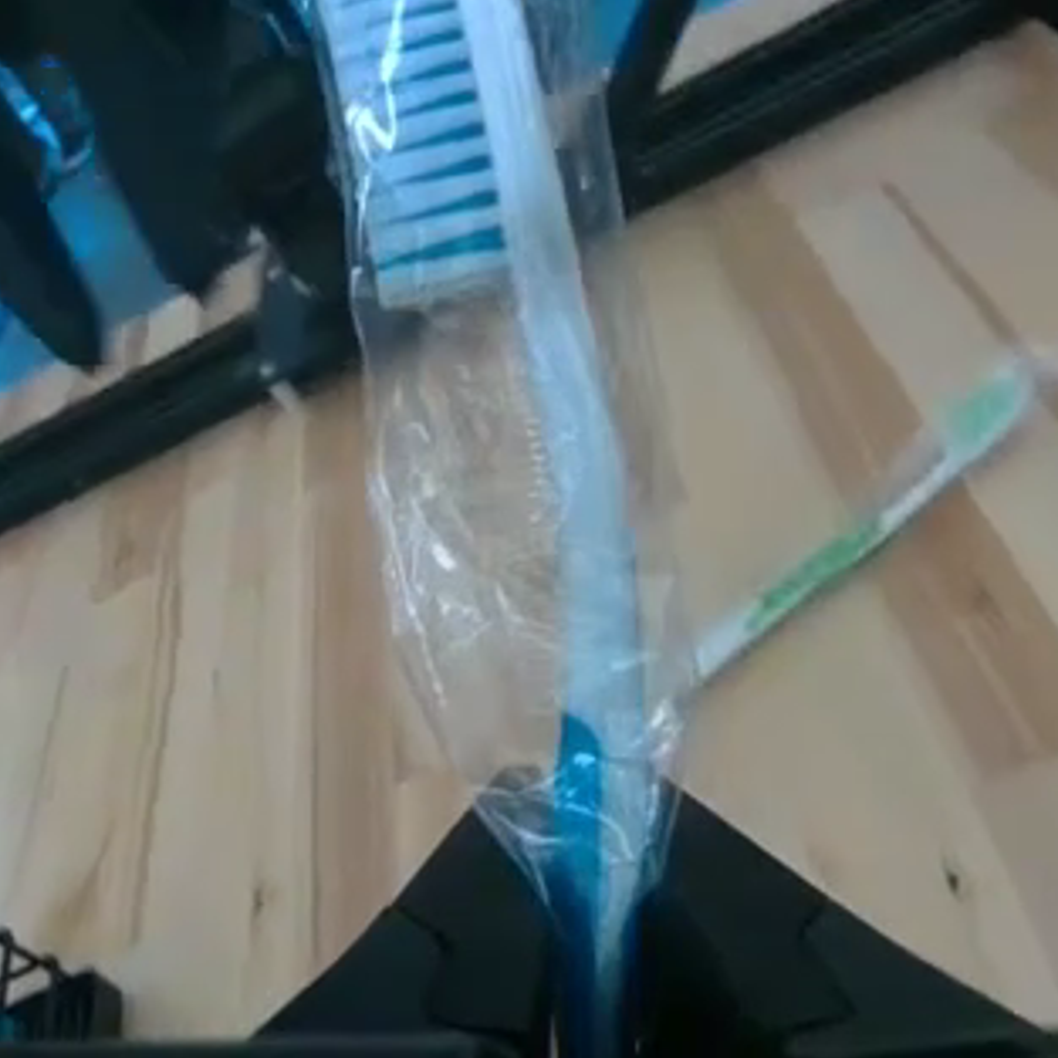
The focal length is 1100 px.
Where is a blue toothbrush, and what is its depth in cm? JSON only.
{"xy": [468, 234], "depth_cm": 9.1}
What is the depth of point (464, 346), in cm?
9.2
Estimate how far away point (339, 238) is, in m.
0.570
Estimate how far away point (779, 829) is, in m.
0.320
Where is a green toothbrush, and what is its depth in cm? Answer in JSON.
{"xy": [971, 427], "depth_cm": 37.7}
